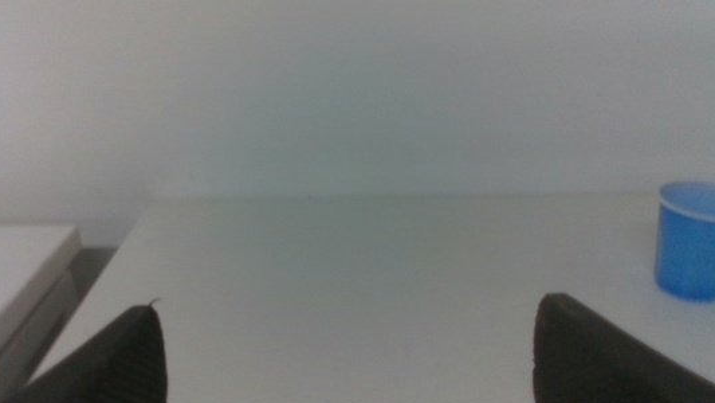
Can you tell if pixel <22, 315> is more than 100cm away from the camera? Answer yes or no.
No

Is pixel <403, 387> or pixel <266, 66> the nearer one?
pixel <403, 387>

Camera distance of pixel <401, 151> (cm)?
64.3

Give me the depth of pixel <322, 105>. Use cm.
61.7

